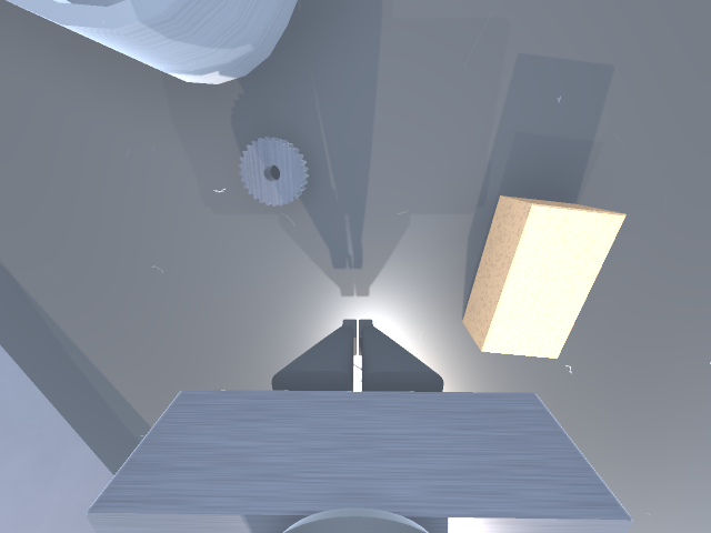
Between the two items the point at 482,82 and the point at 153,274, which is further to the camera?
the point at 153,274

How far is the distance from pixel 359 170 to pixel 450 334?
0.122 metres

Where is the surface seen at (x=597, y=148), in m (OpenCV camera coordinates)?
(0.125, -0.061, 0.139)

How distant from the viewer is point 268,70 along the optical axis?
12.8 centimetres

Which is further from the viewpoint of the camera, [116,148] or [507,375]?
[507,375]

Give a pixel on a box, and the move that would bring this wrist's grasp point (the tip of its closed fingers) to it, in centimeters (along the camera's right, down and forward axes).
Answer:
(537,274), offset (8.8, -3.2, -2.6)

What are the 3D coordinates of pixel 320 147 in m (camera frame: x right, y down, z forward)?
(-0.018, -0.062, 0.140)

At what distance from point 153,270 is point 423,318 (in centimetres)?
17.3

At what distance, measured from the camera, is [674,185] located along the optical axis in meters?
0.146

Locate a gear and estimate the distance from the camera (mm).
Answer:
[262, 171], 134 mm

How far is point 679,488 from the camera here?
24.1cm

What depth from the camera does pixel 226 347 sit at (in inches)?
7.38

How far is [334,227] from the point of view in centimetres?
15.5

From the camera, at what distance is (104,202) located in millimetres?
151

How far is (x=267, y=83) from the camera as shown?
13.0 centimetres

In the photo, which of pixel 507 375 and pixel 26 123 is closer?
pixel 26 123

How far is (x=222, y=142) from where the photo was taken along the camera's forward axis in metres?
0.139

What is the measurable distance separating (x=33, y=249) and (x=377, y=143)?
0.213 meters

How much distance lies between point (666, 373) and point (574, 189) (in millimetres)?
164
